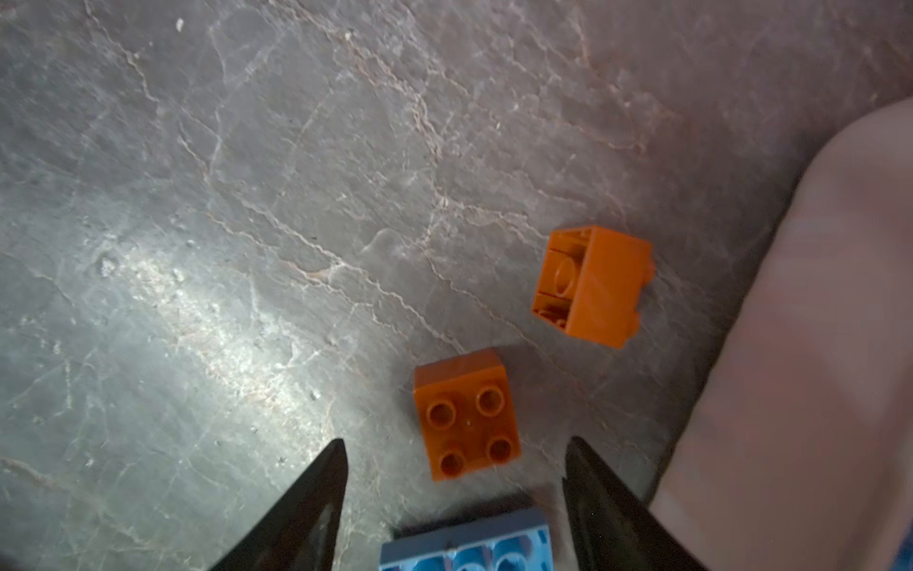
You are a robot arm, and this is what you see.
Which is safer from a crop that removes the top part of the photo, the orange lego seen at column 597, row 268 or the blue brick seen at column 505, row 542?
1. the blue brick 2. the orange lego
1. the blue brick
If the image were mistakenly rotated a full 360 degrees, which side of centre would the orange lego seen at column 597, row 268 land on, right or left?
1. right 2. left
1. right
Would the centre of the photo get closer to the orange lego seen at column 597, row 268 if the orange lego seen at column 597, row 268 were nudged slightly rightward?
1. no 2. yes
1. no
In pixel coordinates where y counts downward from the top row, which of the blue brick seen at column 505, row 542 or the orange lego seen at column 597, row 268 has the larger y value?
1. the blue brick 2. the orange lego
1. the blue brick
